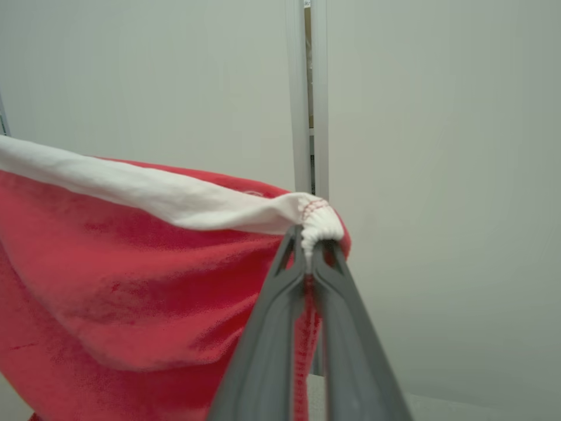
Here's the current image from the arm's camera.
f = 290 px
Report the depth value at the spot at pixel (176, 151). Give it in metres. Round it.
0.77 metres.
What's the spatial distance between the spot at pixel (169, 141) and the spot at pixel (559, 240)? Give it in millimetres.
907 millimetres.
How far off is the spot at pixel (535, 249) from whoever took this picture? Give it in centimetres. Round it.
54 centimetres.
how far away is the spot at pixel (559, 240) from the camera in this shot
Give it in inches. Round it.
21 inches.
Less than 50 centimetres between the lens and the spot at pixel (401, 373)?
No.
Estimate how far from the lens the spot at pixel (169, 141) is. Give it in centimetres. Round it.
77 centimetres.
